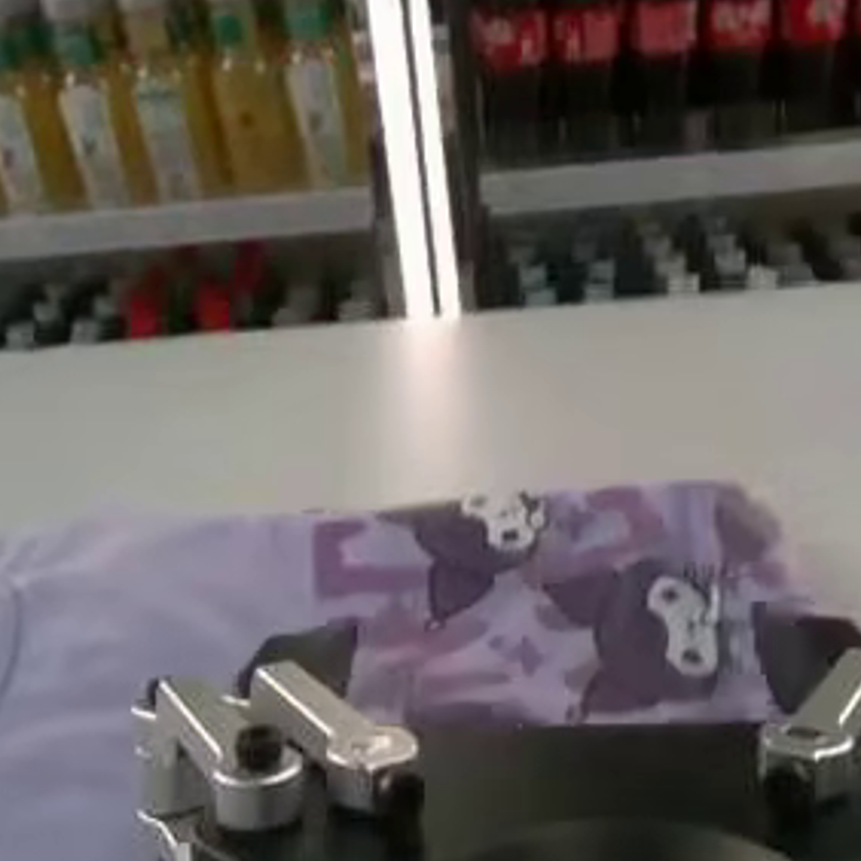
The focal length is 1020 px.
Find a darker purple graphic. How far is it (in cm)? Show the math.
Position in the image: (648, 612)
Opposite edges: (626, 567), (659, 701)
Span in the image = sqrt((659 - 626)^2 + (701 - 567)^2) = 138 px
Physical span: about 3.7 cm
Distance from the camera = focal length * physical span / span in the image = 1020 * 3.7 / 138 = 27.3 cm
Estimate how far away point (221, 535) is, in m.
0.311
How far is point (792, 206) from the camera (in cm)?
125.5
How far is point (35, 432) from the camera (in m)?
0.410
